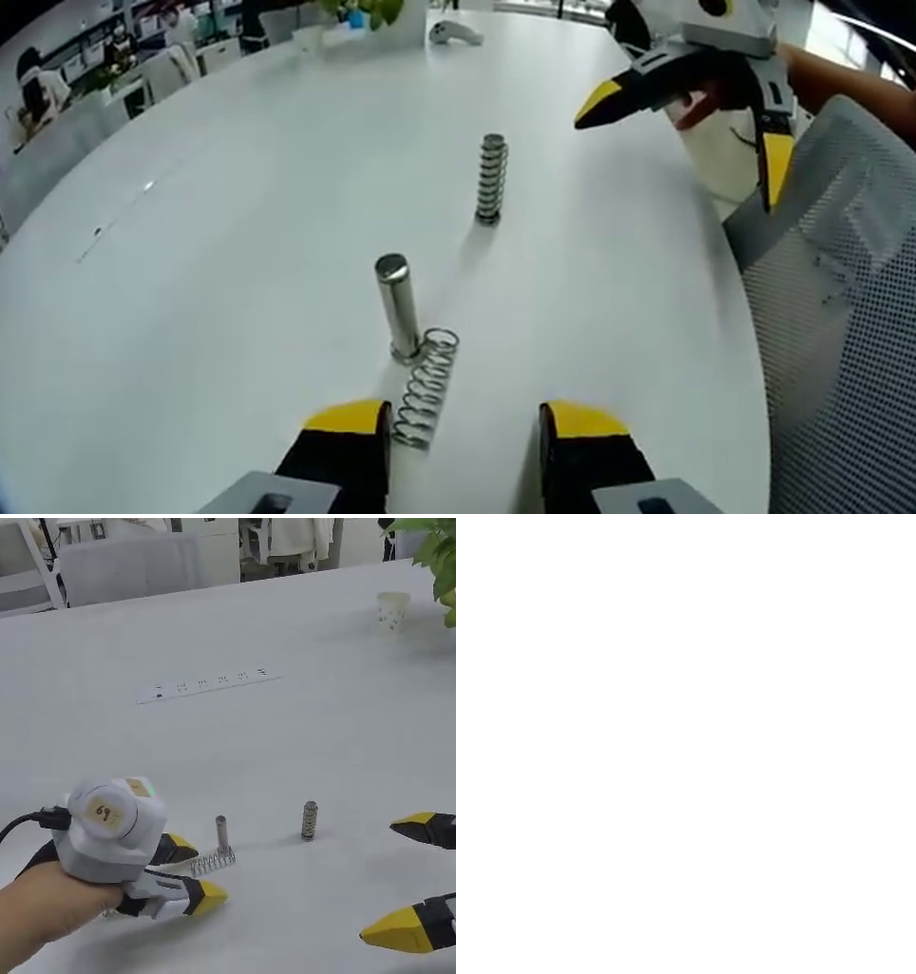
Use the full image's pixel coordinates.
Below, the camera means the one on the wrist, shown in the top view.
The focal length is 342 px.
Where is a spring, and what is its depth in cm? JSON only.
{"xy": [418, 388], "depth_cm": 13.6}
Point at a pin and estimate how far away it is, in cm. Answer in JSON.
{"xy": [396, 305], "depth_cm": 11.6}
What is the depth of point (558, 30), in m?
1.036
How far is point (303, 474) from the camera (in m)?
0.061
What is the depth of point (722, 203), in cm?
155.7
